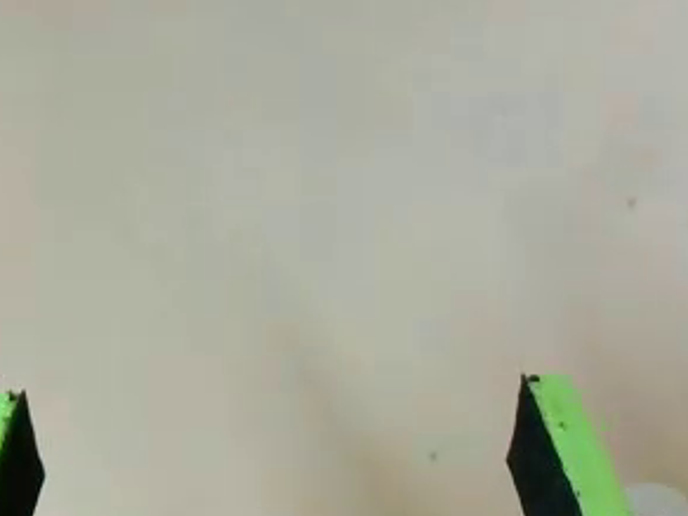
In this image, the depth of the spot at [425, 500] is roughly 283 millimetres.
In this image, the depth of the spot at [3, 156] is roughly 341 millimetres.
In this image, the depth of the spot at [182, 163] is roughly 313 millimetres.
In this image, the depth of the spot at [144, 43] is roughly 319 millimetres.
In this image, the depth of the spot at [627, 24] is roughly 262 millimetres.
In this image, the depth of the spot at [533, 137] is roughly 272 millimetres.
